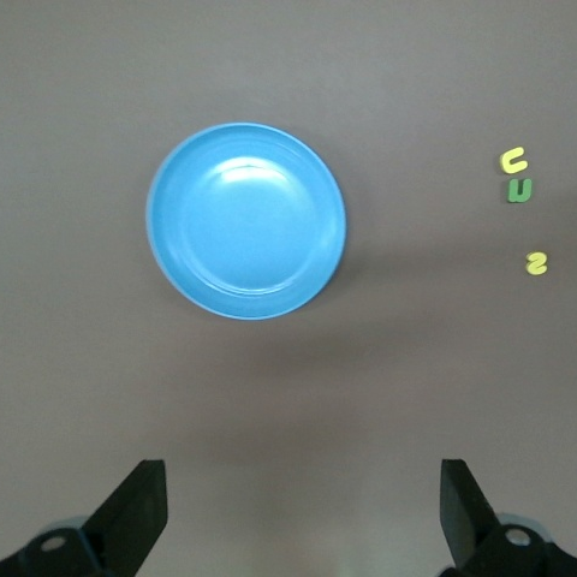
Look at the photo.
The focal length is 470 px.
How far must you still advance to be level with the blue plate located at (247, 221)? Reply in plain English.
Projected onto the approach axis, the distance from the fingertips to the blue plate comes to 33.0 centimeters.
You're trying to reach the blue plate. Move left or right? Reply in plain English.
In the photo, the blue plate is found to the left of the gripper.
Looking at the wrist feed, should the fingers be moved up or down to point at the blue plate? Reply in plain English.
In the wrist camera image, pointing straight at the blue plate requires the gripper to move up.
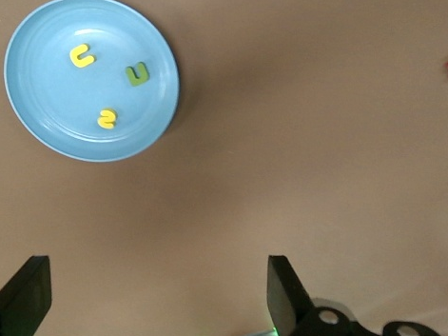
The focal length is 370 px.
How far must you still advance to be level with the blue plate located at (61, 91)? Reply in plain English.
Projected onto the approach axis, the distance from the fingertips to the blue plate comes to 28.4 centimeters.
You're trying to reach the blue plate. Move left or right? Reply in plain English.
In the photo, the blue plate is found to the left of the gripper.
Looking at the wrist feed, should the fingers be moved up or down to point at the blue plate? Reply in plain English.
In the wrist camera image, pointing straight at the blue plate requires the gripper to move up.
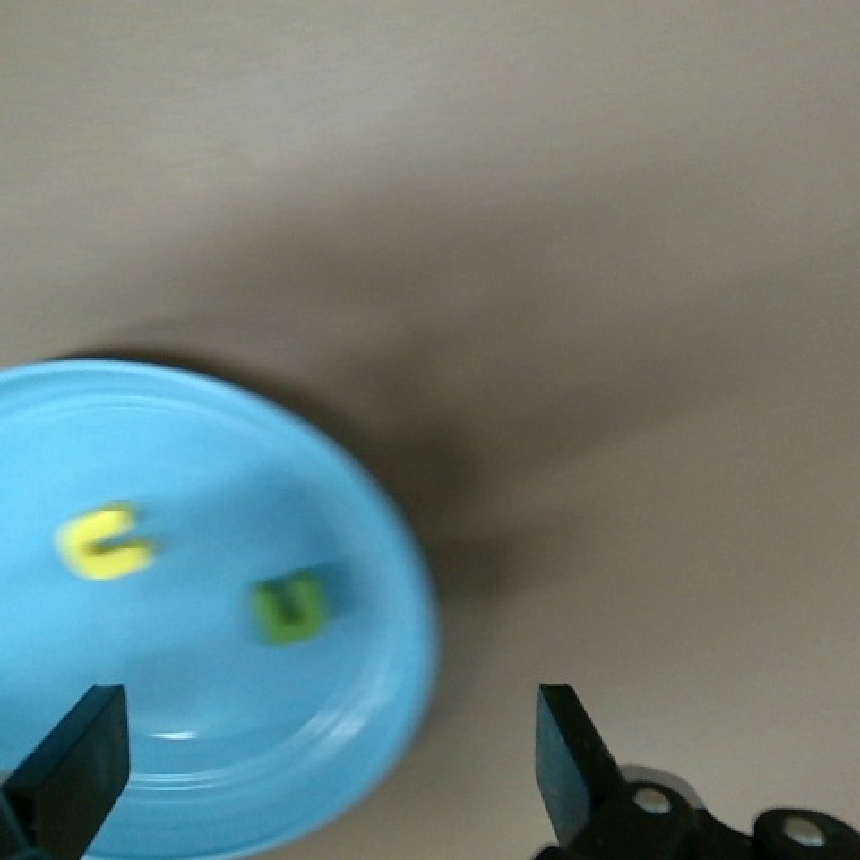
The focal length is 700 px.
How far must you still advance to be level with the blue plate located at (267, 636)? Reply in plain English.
Projected onto the approach axis, the distance from the fingertips to the blue plate comes to 7.7 centimeters.
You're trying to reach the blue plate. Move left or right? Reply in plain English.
In the photo, the blue plate is found to the left of the gripper.
